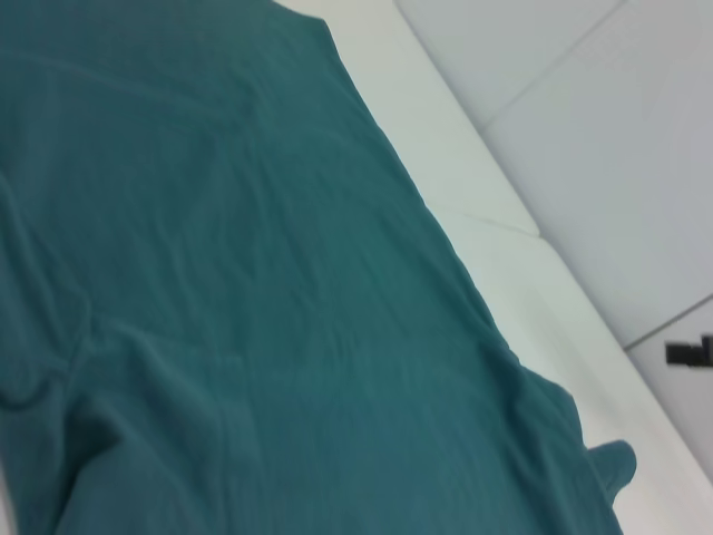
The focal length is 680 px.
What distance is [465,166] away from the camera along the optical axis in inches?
34.08

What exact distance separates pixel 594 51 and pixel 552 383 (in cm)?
54.6

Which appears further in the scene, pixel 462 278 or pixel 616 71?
pixel 616 71

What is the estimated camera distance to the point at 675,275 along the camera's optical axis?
0.846 metres

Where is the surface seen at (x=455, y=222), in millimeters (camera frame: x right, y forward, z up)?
(112, 715, 53)

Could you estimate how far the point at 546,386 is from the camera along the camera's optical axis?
1.878ft

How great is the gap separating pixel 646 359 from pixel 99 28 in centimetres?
72.6

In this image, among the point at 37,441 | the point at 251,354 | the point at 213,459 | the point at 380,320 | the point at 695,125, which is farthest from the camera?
the point at 695,125

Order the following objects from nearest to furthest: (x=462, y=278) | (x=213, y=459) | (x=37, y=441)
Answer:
(x=37, y=441), (x=213, y=459), (x=462, y=278)

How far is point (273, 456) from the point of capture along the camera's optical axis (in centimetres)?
32.3

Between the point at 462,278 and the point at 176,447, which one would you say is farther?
the point at 462,278

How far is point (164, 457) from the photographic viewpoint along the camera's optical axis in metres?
0.277

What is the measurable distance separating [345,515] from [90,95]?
27.5 centimetres

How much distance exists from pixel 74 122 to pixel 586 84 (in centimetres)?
75.3

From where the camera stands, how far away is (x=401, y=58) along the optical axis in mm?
949

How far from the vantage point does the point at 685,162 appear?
852 mm

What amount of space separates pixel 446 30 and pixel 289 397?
33.69 inches

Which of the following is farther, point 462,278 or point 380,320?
point 462,278

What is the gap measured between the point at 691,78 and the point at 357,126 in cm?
47.2

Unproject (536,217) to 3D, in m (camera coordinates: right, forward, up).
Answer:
(0.264, 0.958, 0.076)

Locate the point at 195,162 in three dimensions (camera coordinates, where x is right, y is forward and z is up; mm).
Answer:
(-97, 432, 70)

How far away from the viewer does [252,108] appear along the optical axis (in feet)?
1.751

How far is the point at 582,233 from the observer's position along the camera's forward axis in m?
0.921
